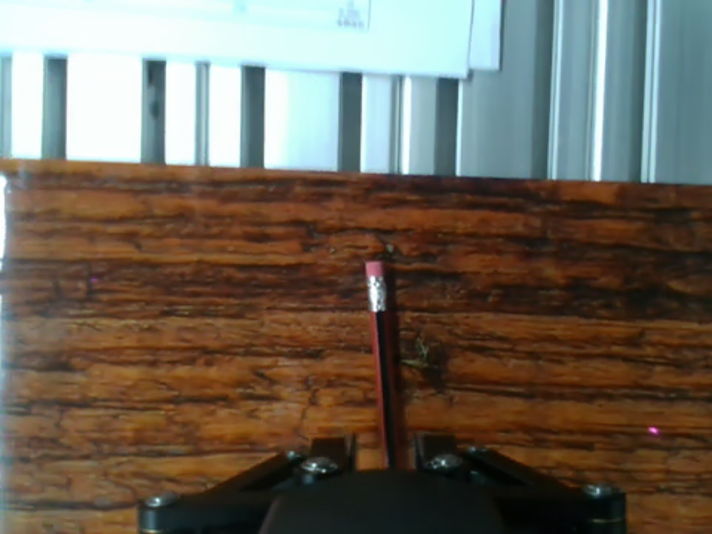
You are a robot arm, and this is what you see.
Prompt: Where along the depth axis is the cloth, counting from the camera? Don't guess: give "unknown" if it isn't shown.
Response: unknown

Prompt: What's the range from the camera to pixel <289, 174>?
Response: 27.4 cm

Prompt: What's the camera's distance to pixel <316, 46>?
Response: 27.3 cm

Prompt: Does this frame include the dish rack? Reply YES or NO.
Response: NO

Prompt: How far is pixel <370, 328> located from the pencil at <380, 356>? Don't guess: give "unknown" if it isn't shown.
Response: 1.2 cm

